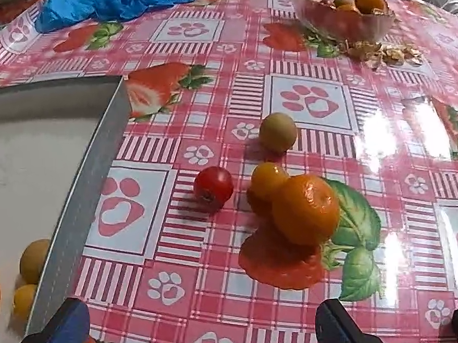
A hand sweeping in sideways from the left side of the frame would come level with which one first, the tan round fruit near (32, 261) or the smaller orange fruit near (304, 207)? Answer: the tan round fruit
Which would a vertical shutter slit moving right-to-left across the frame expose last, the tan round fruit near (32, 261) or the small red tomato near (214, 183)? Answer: the tan round fruit
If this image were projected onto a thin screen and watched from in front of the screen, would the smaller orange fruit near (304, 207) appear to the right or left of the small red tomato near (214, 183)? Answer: right
